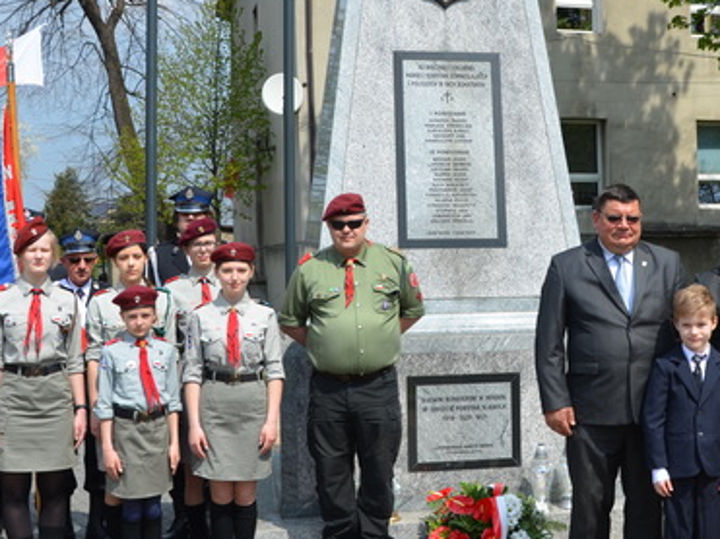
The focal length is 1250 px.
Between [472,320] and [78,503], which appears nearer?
[472,320]

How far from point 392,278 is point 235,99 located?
71.5 feet

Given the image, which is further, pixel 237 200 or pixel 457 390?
pixel 237 200

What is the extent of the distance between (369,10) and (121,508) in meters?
3.10

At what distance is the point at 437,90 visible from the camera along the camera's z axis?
23.9 feet

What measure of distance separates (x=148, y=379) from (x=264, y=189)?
22673mm

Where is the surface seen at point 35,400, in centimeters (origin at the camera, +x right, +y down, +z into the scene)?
(-160, 65, 651)

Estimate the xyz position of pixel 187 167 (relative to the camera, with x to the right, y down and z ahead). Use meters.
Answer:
(-3.76, -2.26, 28.13)

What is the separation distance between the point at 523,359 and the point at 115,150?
24.6m

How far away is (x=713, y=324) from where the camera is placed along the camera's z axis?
17.6ft

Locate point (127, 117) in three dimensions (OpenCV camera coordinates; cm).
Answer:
(-545, -361, 3027)

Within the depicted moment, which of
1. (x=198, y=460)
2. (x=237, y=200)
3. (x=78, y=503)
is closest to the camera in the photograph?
(x=198, y=460)

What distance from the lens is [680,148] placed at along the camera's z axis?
989 inches

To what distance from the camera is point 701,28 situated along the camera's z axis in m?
22.0

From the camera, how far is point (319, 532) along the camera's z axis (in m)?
6.67

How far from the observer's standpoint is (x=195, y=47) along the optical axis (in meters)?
28.8

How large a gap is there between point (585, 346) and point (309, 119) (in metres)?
19.4

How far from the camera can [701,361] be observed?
17.6 feet

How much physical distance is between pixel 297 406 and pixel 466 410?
91 centimetres

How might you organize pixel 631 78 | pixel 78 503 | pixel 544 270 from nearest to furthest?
pixel 544 270 → pixel 78 503 → pixel 631 78

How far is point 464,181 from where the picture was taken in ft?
23.8

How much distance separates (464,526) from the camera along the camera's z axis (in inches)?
245

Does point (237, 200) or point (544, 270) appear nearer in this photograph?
point (544, 270)
